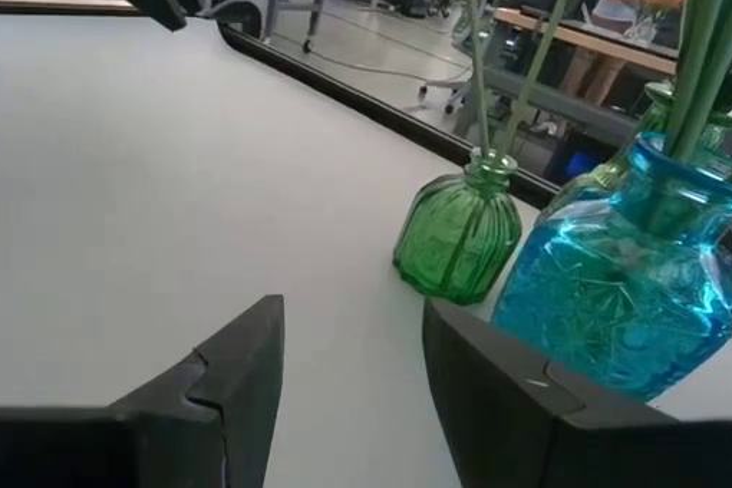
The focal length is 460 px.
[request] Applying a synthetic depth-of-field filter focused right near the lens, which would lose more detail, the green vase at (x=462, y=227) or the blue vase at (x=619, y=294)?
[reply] the green vase
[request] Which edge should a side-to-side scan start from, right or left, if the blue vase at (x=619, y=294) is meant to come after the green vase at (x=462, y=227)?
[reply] left
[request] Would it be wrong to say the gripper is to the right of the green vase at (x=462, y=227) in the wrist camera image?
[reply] yes
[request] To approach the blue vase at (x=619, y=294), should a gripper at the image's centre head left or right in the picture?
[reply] right
